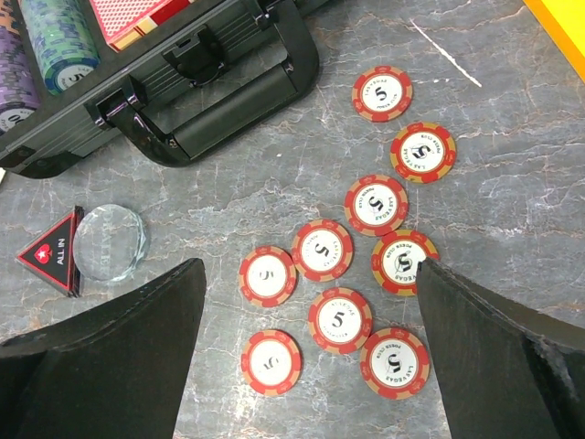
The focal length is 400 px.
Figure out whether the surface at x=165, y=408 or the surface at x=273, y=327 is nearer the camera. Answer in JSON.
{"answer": "surface at x=165, y=408"}
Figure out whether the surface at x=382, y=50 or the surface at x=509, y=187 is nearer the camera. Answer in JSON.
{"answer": "surface at x=509, y=187"}
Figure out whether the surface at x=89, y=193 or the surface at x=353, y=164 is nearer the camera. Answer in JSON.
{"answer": "surface at x=353, y=164"}
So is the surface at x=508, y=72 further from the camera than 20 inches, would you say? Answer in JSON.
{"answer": false}
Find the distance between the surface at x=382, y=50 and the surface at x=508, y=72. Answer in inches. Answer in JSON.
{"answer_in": 3.2}
